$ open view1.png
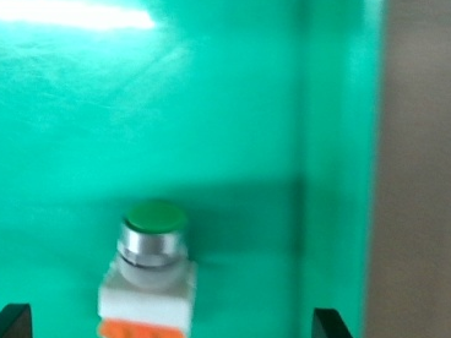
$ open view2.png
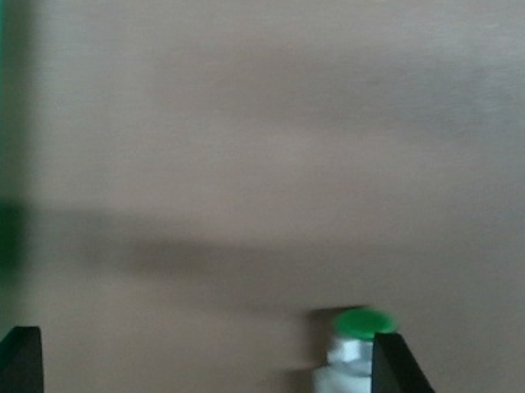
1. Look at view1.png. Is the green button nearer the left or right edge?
left
